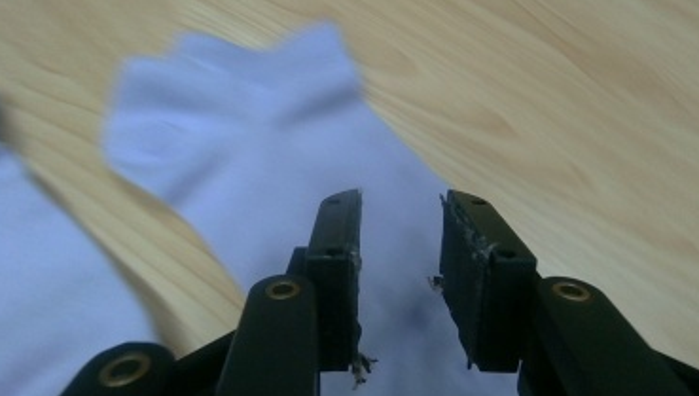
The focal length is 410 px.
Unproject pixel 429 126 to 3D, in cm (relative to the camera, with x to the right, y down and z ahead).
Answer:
(3.3, -2.9, 16.8)

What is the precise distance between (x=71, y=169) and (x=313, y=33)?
0.361 feet

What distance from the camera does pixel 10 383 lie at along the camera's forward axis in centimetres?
12.5

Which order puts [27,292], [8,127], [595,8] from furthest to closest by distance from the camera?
[595,8]
[8,127]
[27,292]

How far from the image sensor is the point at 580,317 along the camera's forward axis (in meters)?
0.062

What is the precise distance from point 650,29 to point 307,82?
16.6cm

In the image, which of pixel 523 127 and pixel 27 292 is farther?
pixel 523 127

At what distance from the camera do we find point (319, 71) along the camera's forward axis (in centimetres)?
17.5

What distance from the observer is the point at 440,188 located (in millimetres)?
159

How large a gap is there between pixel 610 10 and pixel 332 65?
140 millimetres

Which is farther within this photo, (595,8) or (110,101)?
(595,8)

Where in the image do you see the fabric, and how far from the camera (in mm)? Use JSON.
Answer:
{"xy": [273, 171], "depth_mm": 158}

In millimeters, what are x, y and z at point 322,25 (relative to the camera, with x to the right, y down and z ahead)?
(-11, -76, 183)

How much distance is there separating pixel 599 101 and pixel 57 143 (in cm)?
22.1

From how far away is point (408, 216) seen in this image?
0.154m

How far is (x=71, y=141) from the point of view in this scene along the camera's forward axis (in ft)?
0.519

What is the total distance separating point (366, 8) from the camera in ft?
0.616

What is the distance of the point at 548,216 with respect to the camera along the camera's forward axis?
157 millimetres
